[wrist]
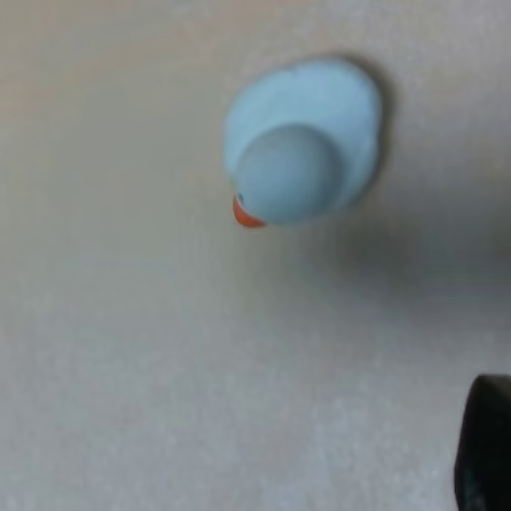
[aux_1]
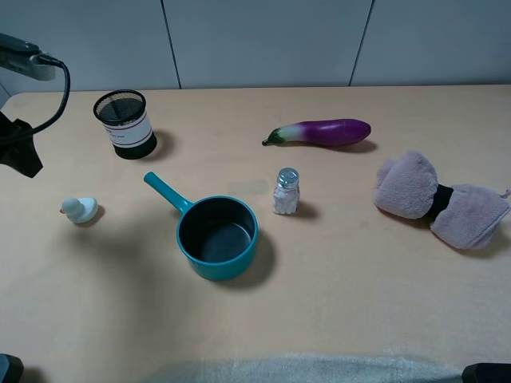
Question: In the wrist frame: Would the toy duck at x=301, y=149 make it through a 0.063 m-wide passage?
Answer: yes

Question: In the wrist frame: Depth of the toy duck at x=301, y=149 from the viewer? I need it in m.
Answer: about 0.224 m

